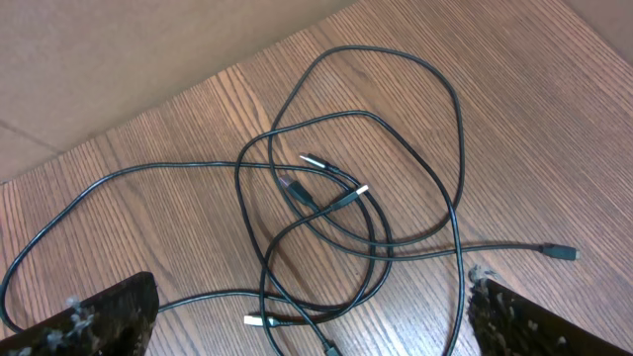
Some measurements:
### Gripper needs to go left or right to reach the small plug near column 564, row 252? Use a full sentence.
To bring the tool in line with the small plug near column 564, row 252, nudge it right.

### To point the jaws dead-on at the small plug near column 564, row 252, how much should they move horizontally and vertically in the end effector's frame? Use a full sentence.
To center the small plug near column 564, row 252 on the tool axis, the gripper moves 23.4cm to the right and 12.3cm down.

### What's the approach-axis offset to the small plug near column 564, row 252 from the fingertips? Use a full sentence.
Along the gripper's pointing direction, the small plug near column 564, row 252 lies ahead of the fingertips by 17.0cm.

